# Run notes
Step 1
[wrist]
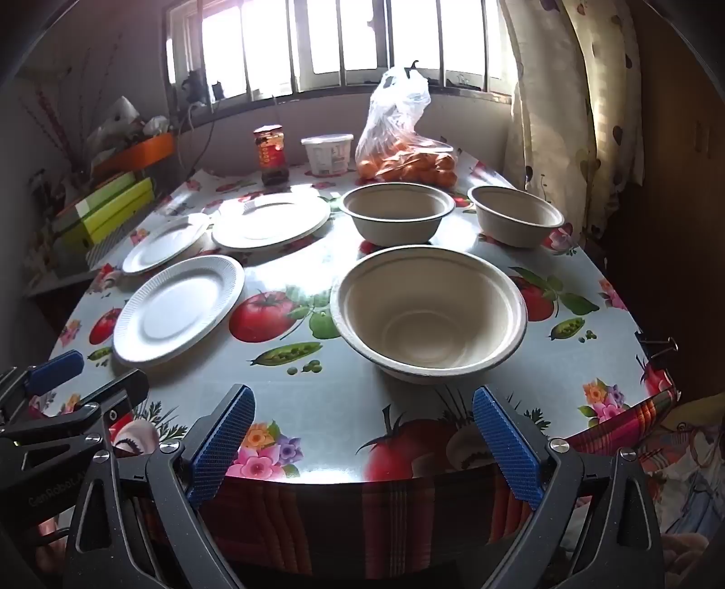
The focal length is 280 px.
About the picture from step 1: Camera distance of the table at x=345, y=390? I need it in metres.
0.183 m
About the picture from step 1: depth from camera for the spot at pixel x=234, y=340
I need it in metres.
0.222 m
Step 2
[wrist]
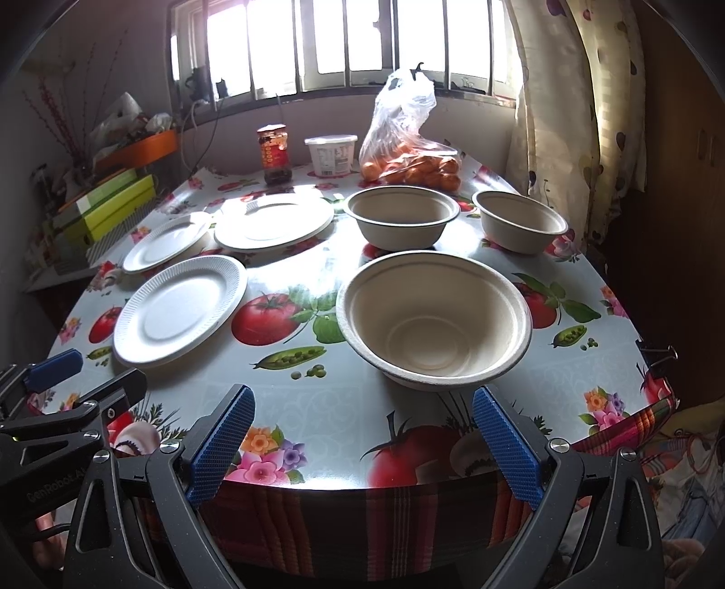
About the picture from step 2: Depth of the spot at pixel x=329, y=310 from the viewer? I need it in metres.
0.248 m
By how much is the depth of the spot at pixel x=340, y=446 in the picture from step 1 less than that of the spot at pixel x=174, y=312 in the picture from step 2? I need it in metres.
0.103 m
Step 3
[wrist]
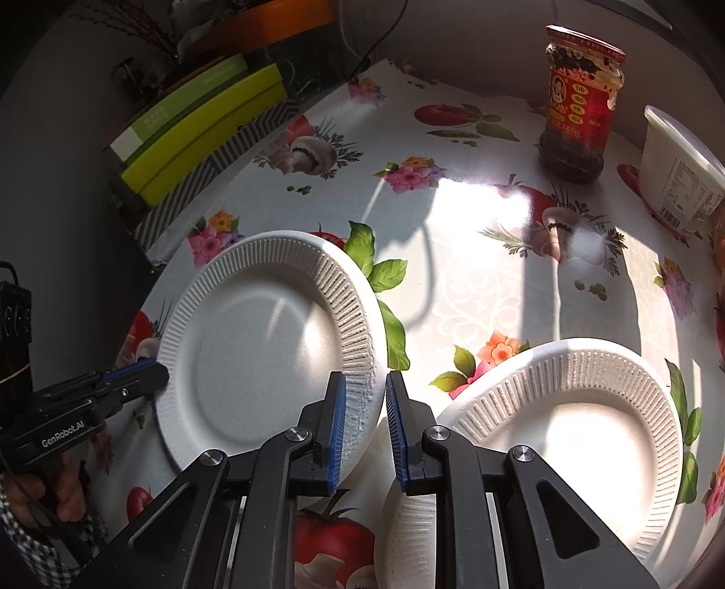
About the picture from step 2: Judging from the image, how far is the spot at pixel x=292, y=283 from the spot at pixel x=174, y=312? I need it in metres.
0.139 m
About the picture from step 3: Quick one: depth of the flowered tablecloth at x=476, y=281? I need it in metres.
0.154 m
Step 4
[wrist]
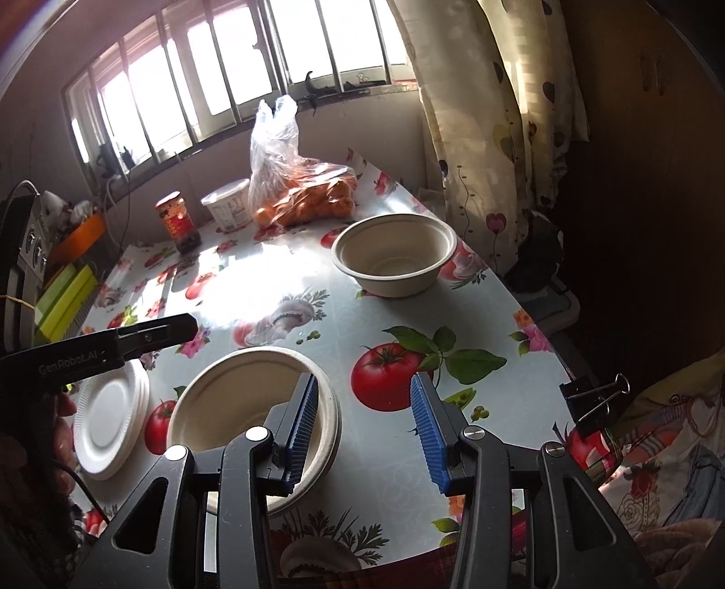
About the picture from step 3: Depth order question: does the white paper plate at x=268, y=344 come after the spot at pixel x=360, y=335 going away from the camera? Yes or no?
Yes
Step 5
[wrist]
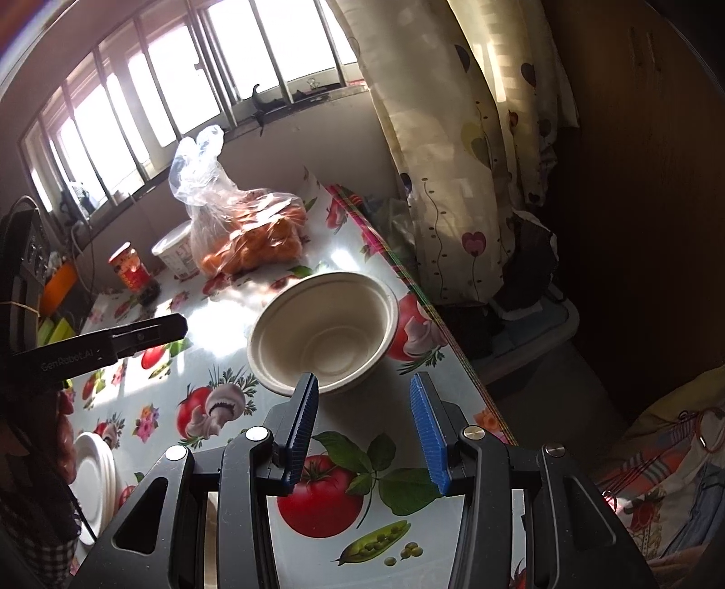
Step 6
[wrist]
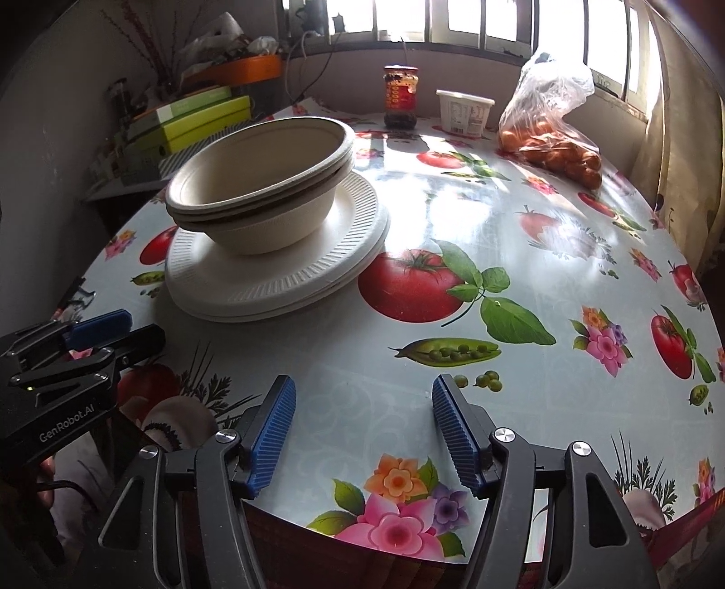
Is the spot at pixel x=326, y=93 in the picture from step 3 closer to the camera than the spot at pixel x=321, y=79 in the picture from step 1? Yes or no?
Yes
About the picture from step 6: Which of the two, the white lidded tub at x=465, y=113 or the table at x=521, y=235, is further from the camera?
The white lidded tub
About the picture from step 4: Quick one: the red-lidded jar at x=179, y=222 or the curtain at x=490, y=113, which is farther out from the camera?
The red-lidded jar
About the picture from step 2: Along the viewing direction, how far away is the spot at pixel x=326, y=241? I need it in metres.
0.341 m
